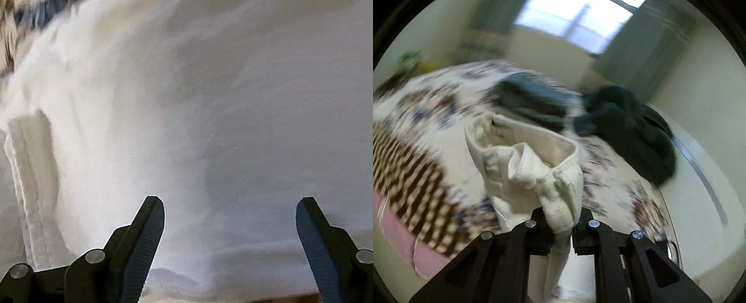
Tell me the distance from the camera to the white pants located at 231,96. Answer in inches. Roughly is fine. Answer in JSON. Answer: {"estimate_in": 6}
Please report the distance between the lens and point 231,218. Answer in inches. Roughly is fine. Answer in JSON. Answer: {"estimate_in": 6}
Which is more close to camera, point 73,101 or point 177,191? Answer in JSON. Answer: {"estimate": "point 177,191"}
